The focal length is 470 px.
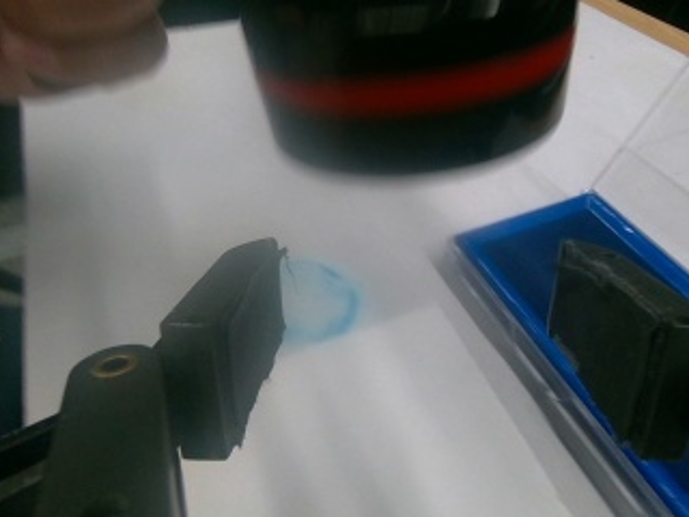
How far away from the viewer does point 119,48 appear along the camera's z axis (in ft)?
0.432

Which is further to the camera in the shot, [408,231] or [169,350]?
[408,231]

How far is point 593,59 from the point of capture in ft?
1.199

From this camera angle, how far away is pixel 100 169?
26.5 cm

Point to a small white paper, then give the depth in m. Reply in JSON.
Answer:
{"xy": [388, 429], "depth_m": 0.164}

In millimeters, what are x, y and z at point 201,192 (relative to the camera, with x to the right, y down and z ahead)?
(-74, -34, 251)

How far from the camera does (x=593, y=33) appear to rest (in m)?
0.400

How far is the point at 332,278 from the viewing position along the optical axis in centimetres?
21.1

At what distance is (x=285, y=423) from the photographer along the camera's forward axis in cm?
16.7

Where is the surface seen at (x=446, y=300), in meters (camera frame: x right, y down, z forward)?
(0.045, 0.018, 0.202)

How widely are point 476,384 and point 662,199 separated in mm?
169

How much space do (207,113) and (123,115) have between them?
51 mm

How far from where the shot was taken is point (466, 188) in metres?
0.254

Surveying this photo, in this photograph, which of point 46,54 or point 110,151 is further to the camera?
point 110,151

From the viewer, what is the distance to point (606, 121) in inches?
11.92

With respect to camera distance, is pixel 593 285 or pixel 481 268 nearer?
pixel 593 285

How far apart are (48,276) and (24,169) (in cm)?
8.8

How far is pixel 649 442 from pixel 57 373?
0.628 feet
